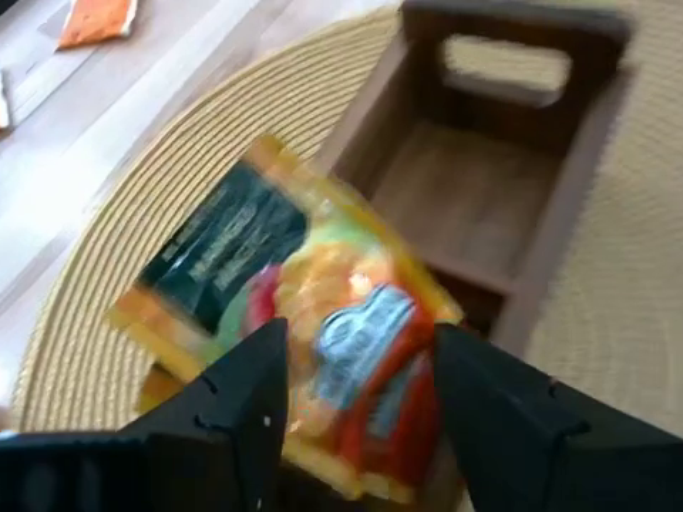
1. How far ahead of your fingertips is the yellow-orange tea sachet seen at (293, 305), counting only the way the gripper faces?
1.0 centimetres.
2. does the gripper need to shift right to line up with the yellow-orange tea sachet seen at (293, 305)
Nope.
